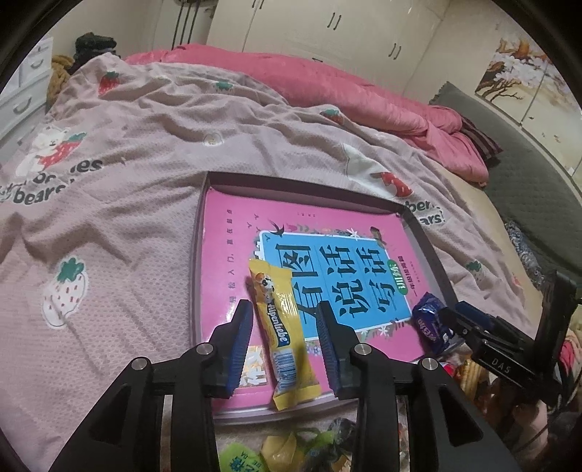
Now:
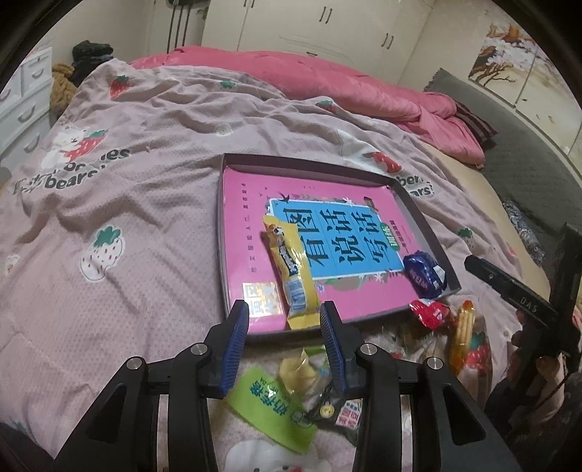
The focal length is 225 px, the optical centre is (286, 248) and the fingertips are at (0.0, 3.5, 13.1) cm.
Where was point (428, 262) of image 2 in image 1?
[438, 309]
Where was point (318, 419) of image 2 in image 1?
out of view
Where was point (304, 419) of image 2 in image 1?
out of view
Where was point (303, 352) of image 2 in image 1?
[290, 436]
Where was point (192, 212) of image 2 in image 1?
[164, 247]
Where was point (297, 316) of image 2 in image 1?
[285, 393]
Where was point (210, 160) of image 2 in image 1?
[192, 178]
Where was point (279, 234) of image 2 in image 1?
[268, 289]
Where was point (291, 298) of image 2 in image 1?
[279, 373]
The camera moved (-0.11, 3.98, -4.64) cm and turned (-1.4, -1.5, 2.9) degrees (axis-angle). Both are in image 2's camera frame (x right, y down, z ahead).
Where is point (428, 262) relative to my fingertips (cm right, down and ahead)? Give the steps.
In image 1: (438, 309)
Lens distortion: too large to triangulate
Estimated depth ≈ 25.2 cm
Right of the camera ≈ 18.6 cm
Down from the camera ≈ 1.8 cm
Offset = (right, down, depth) - fingertips = (18.6, 1.8, 25.2) - (0.0, 3.5, 13.1) = (18.6, -1.7, 12.1) cm
If I closed now, would that point be between the fingertips? no
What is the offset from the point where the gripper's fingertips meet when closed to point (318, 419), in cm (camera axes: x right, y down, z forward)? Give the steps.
In image 1: out of view, so can't triangulate
Estimated depth ≈ 13.2 cm
Right of the camera ≈ 2.4 cm
Down from the camera ≈ 12.8 cm
Offset = (right, down, depth) - fingertips = (2.4, 12.8, 13.2) - (0.0, 3.5, 13.1) = (2.4, 9.3, 0.1) cm
If I closed now, would that point be between the fingertips? no
